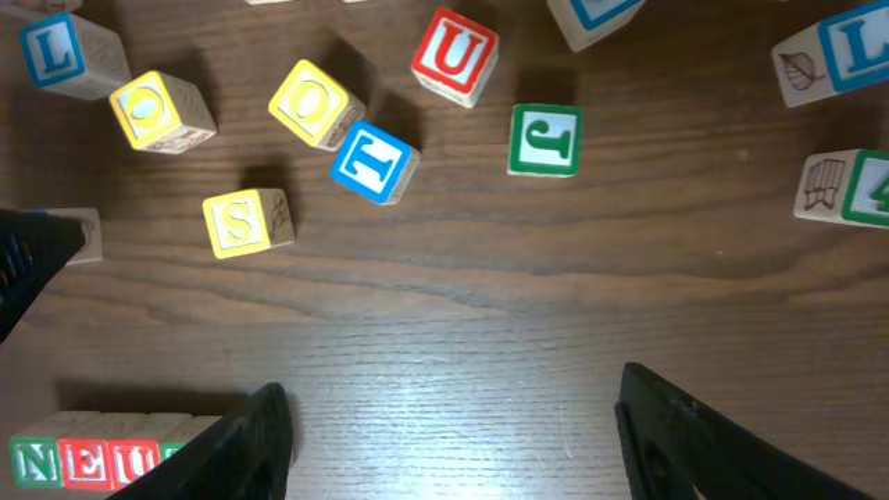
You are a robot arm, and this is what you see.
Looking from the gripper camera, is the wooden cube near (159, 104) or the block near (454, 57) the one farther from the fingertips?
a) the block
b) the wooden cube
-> b
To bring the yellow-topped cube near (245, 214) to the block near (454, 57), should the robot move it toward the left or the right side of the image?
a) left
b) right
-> b
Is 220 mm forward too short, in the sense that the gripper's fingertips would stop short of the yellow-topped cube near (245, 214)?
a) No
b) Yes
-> a
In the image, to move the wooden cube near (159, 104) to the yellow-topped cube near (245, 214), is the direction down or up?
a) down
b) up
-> a
